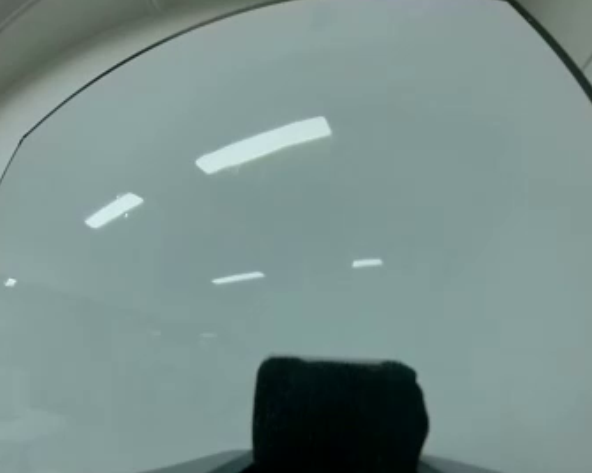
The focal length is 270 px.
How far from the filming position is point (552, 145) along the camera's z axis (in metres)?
0.47

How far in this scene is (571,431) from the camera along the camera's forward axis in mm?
202

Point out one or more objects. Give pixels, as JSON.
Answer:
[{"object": "whiteboard", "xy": [296, 221]}]

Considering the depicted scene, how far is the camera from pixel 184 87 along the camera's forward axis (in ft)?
2.62

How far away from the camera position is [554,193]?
0.42 metres

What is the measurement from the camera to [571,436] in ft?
0.65

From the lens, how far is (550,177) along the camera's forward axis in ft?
1.43

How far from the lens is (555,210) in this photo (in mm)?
399
